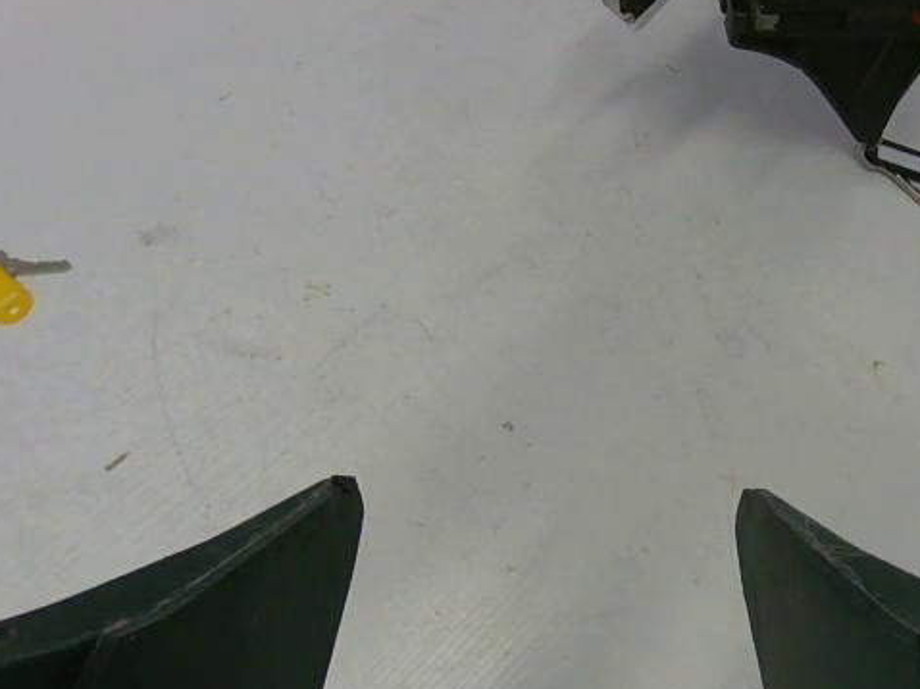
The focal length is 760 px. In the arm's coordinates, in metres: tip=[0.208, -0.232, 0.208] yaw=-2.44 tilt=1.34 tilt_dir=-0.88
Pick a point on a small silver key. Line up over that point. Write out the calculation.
Small silver key: at (16, 266)
Going straight down, the gripper lands at: (544, 651)
Offset right in the picture ≈ -0.284 m
Offset up in the picture ≈ 0.186 m
Picture right, in the arm's axes = (cos(yaw), sin(yaw)) = (cos(-2.44), sin(-2.44)) = (-0.764, -0.645)
Picture up, in the arm's axes = (-sin(yaw), cos(yaw)) = (0.645, -0.764)
Move = offset right * picture right + offset up * picture up = -0.284 * (-0.764, -0.645) + 0.186 * (0.645, -0.764) = (0.337, 0.041) m
New position = tip + move = (0.208, -0.232) + (0.337, 0.041) = (0.545, -0.191) m
Length of the move = sqrt(0.337^2 + 0.041^2) = 0.339 m
Lined up before moving (within 0.02 m)? 0.339 >= 0.02, so no
